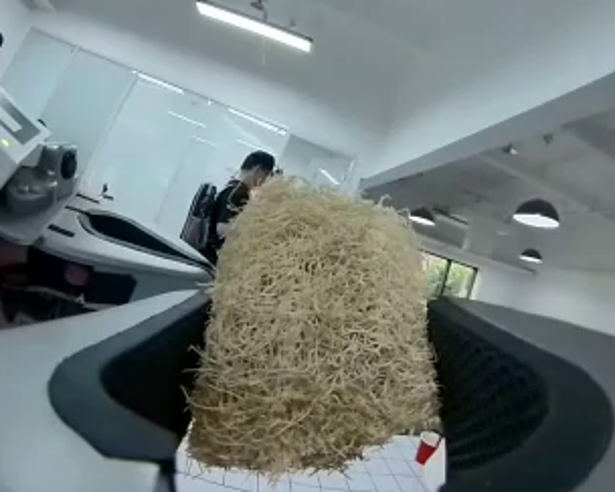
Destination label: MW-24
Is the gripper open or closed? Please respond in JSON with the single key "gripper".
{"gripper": "open"}
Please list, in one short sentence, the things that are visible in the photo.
The photo shows a mass of tan, straw-like strands, a person, ceiling lights, a window and dark gripper jaws.
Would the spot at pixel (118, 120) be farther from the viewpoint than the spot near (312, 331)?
yes
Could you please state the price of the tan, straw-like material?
The price cannot be determined.
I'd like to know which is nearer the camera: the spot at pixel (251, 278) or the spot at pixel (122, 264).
spot at pixel (251, 278)
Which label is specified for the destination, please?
MW-24
